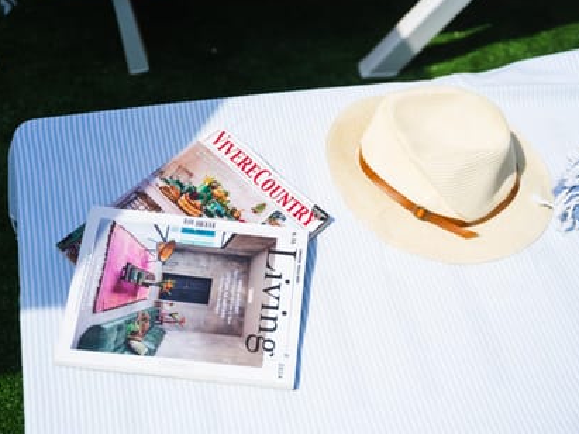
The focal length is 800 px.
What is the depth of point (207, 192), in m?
0.95
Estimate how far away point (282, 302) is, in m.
0.90
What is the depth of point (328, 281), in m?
0.92
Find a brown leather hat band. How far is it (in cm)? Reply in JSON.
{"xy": [434, 216], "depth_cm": 95.3}
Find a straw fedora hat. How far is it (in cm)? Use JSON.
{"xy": [440, 175], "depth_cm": 92.4}
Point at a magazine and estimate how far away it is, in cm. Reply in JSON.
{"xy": [219, 189], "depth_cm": 95.4}
